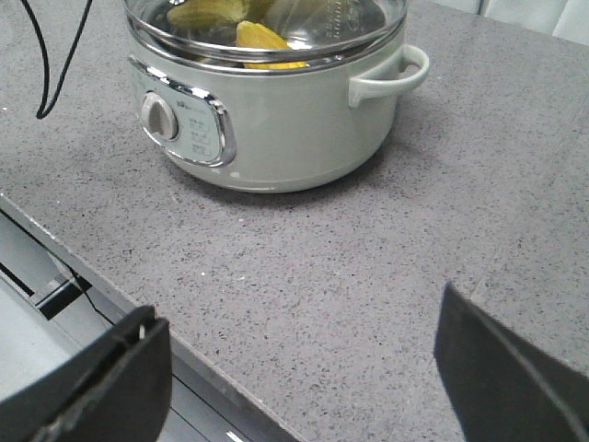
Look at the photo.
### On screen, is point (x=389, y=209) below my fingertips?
no

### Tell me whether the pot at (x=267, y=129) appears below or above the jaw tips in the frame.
above

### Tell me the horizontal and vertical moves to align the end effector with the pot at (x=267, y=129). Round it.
2 centimetres to the left and 1 centimetre up

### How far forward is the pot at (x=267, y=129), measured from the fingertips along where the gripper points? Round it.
25 centimetres

